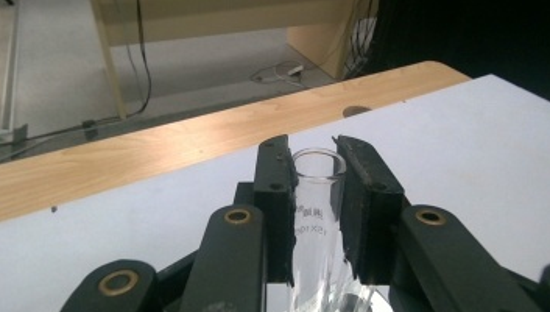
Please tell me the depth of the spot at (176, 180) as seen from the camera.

~30.5 centimetres

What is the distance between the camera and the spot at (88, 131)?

~147.8 centimetres

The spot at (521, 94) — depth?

~47.7 centimetres

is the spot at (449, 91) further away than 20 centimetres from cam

yes

